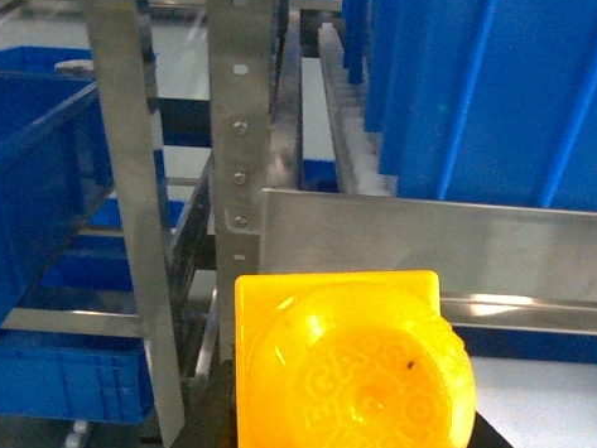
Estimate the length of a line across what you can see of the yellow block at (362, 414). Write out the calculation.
Actual span ≈ 3.2 cm
Edge pixels: (238, 416), (475, 413)
Apparent span = √((475 − 238)² + (416 − 413)²) = 237 px
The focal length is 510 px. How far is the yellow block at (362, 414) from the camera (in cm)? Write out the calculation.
Distance = focal length × actual span / apparent span = 510 × 3.2 / 237 = 6.9 cm
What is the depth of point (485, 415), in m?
0.42
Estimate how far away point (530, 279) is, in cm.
35.3
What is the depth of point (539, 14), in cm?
26.6
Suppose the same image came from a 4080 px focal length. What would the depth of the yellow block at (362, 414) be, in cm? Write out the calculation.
Distance = focal length × actual span / apparent span = 4080 × 3.2 / 237 = 55.1 cm
